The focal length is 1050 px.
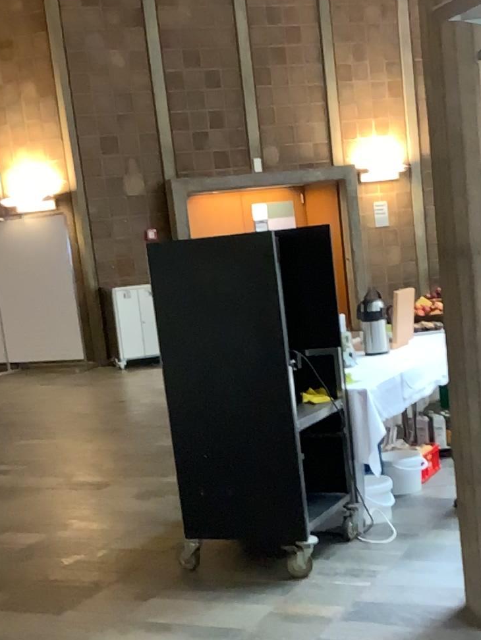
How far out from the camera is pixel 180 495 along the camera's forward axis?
15.8 ft

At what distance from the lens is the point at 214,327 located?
4.55m

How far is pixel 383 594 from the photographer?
4.24 meters

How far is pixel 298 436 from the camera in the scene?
190 inches

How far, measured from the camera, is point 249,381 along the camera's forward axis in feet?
14.8
